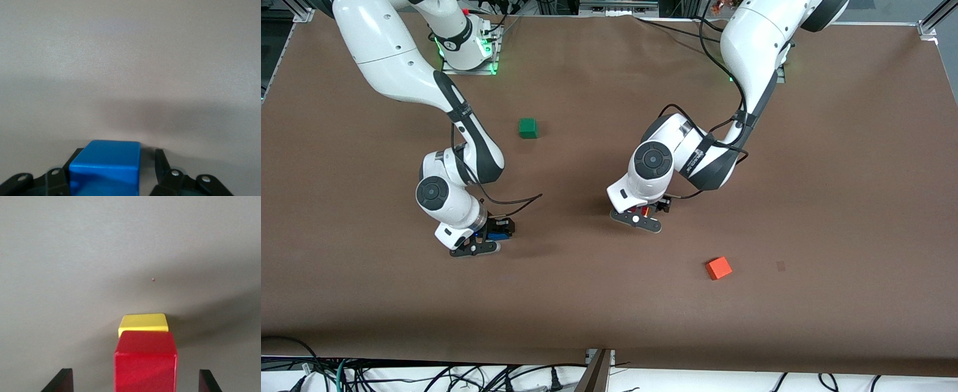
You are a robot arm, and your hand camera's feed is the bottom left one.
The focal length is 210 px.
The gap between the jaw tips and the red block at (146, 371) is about 0.8 cm.
